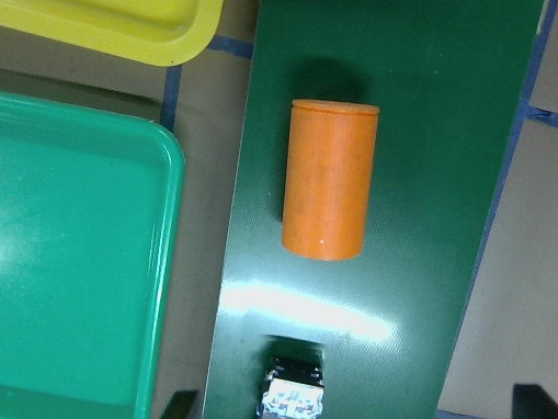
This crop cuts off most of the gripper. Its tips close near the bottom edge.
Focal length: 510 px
1. wrist view, how much up or down to line the jaws with the orange cylinder at (331, 133) in metres? A rough figure will do.
up 0.09
2. Where along the depth axis is the orange cylinder at (331, 133), counting from the camera in metres? A rough figure will do.
0.25
